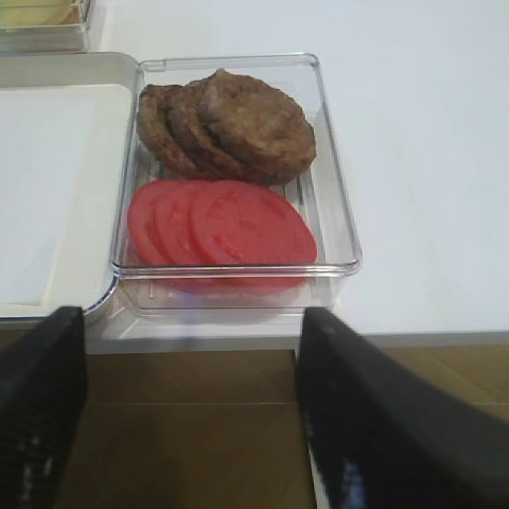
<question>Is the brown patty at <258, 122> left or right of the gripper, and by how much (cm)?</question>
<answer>Should be 4.5 centimetres right.</answer>
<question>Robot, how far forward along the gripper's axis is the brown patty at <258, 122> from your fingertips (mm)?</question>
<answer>About 244 millimetres.</answer>
